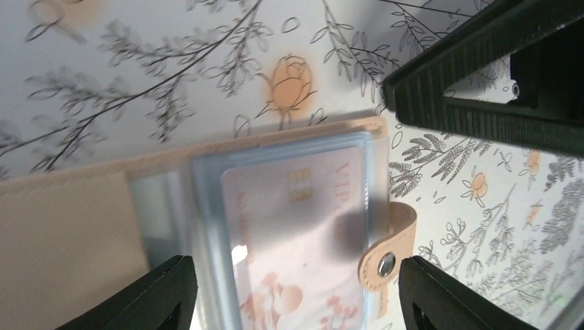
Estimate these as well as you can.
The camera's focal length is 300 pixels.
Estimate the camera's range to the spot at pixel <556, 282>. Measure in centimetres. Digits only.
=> 26.1
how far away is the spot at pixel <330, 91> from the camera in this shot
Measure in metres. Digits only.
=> 0.117
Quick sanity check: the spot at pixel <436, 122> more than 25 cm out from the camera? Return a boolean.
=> False
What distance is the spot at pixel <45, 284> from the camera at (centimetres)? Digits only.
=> 8.3
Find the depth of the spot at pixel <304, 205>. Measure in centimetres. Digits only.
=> 10.8
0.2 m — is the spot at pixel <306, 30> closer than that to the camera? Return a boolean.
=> True
